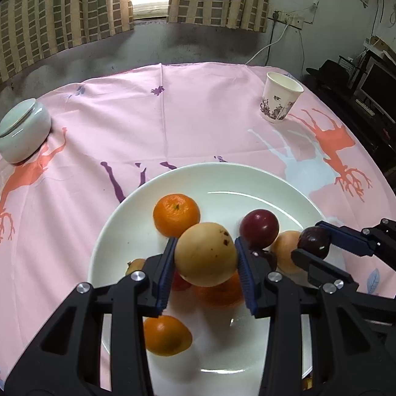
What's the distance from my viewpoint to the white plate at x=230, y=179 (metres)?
The camera is 0.210 metres from the white plate at x=230, y=179.
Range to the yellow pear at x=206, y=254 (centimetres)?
It's roughly 9.1 centimetres from the lens.
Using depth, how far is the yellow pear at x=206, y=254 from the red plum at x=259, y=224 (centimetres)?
They're about 9.0 centimetres apart.
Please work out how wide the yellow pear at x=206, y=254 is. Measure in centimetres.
3.5 centimetres wide.
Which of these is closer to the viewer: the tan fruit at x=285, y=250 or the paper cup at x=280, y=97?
I'd say the tan fruit.
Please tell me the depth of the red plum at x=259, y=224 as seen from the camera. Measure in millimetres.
Somewhere near 166 millimetres.
